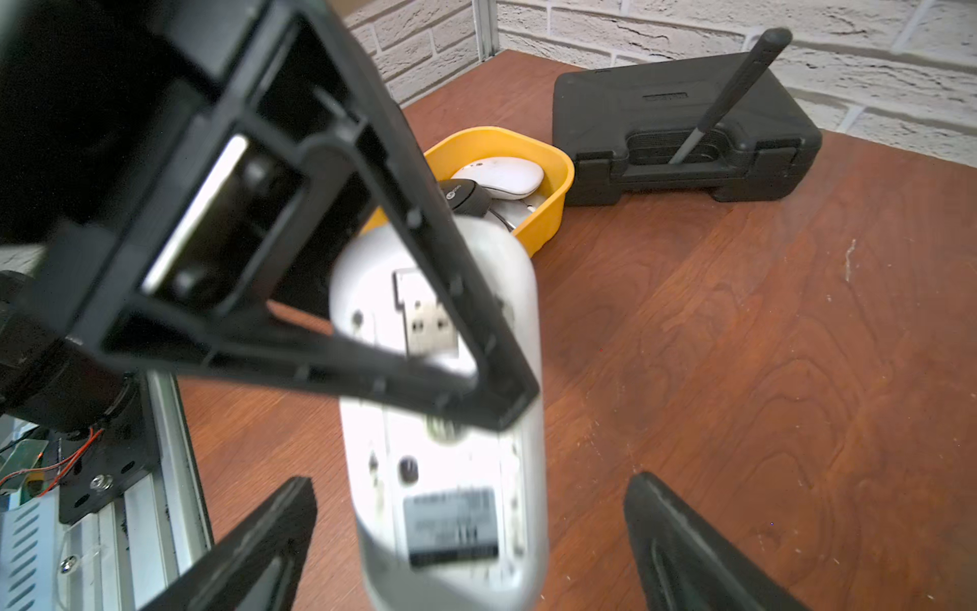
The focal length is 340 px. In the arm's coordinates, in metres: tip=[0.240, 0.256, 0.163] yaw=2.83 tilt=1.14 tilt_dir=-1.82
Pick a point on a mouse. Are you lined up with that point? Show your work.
Mouse: at (450, 476)
Spot straight below the gripper: (474, 496)
Error right in the picture ≈ -0.003 m
Error up in the picture ≈ 0.001 m
Picture right, in the arm's axes = (cos(yaw), sin(yaw)) = (cos(2.83), sin(2.83)) = (-0.952, 0.307)
Picture up, in the arm's axes = (-sin(yaw), cos(yaw)) = (-0.307, -0.952)
Move = error right · picture right + error up · picture up = -0.003 · (-0.952, 0.307) + 0.001 · (-0.307, -0.952) = (0.003, -0.002) m
New position = tip + move = (0.240, 0.256) + (0.003, -0.002) = (0.243, 0.254) m
Distance to move = √(0.003² + (-0.002)²) = 0.004 m
Lined up (within 0.02 m)? 0.004 < 0.02, so yes
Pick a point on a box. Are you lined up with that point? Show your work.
Box: at (550, 211)
Spot straight below the gripper: (474, 496)
Error right in the picture ≈ 0.056 m
Error up in the picture ≈ 0.239 m
Picture right, in the arm's axes = (cos(yaw), sin(yaw)) = (cos(2.83), sin(2.83)) = (-0.952, 0.307)
Picture up, in the arm's axes = (-sin(yaw), cos(yaw)) = (-0.307, -0.952)
Move = error right · picture right + error up · picture up = 0.056 · (-0.952, 0.307) + 0.239 · (-0.307, -0.952) = (-0.127, -0.210) m
New position = tip + move = (0.240, 0.256) + (-0.127, -0.210) = (0.113, 0.046) m
Distance to move = √((-0.127)² + (-0.210)²) = 0.245 m
Lined up (within 0.02 m)? 0.245 ≥ 0.02, so no
